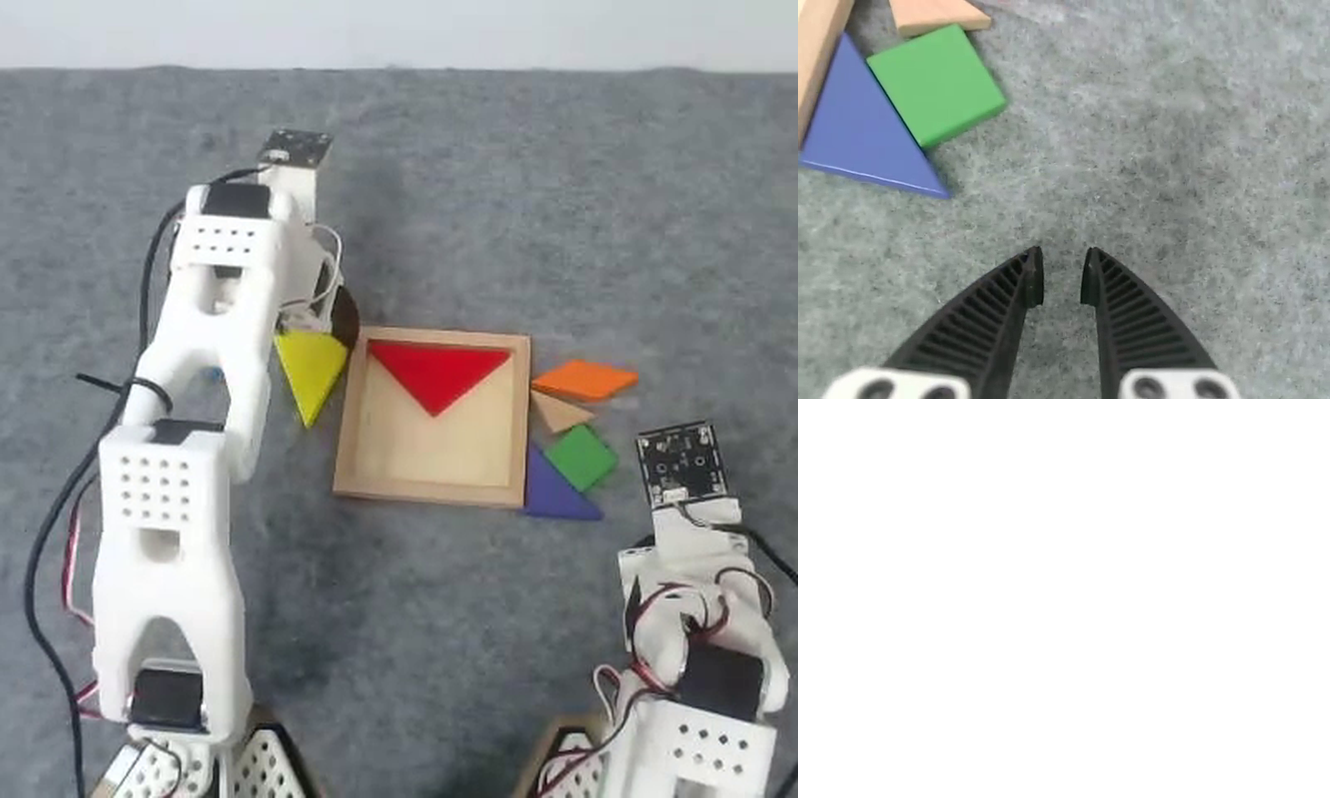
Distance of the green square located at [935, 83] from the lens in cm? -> approx. 14 cm
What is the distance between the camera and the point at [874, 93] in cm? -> approx. 13 cm
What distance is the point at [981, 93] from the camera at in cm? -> approx. 14 cm
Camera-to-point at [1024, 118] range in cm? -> approx. 15 cm
